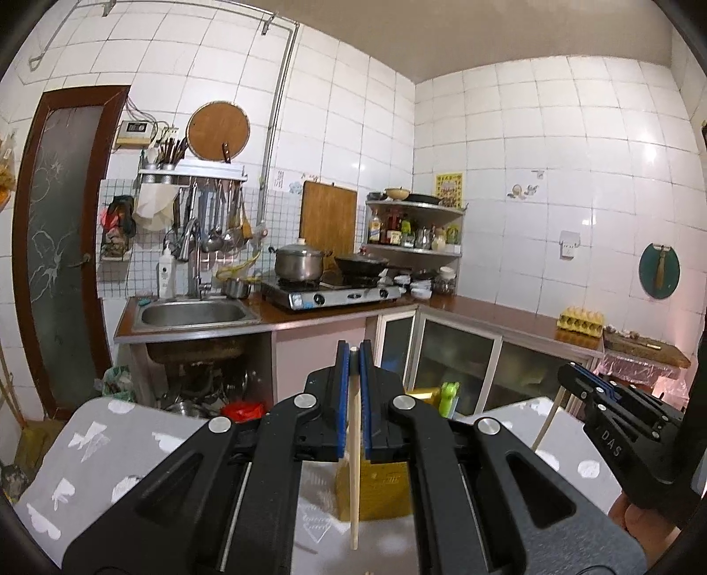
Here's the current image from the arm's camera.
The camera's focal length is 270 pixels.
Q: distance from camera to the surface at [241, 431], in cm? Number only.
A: 6.8
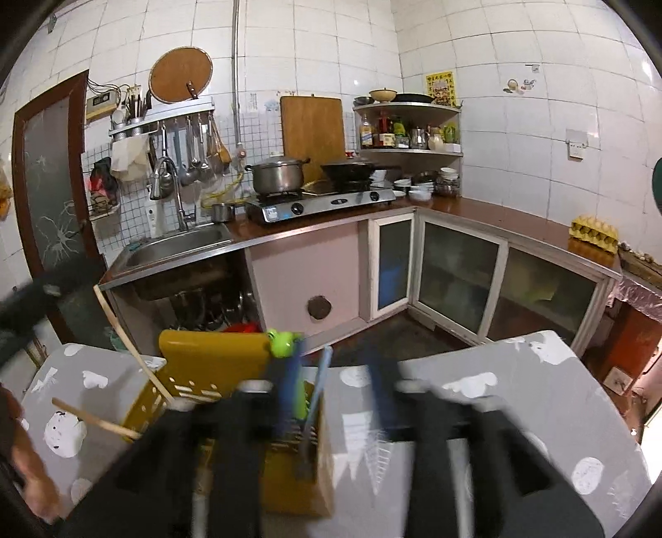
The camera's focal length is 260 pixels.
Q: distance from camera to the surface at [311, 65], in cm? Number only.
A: 126.2
